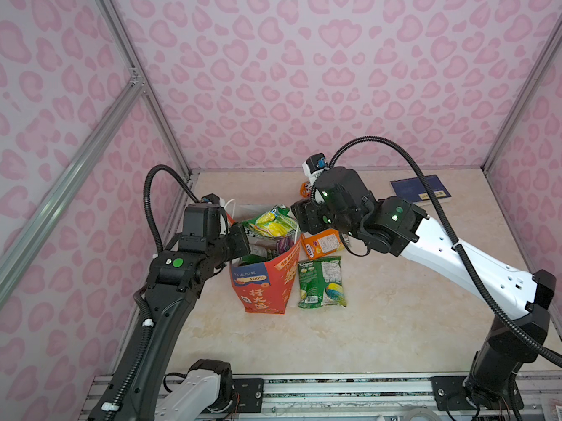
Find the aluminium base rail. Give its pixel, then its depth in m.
(355, 390), 0.761 m
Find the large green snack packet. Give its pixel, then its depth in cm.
(320, 279), 90.0 cm
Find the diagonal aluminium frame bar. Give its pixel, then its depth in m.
(24, 240), 0.567 m
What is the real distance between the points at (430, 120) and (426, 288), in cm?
57.0
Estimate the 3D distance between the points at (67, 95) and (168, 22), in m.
0.33
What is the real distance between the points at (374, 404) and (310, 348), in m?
0.20
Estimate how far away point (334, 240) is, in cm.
99.4
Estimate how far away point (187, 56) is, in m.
0.92
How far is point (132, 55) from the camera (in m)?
0.88
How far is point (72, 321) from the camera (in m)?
0.71
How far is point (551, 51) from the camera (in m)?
0.89
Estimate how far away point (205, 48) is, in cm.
90.6
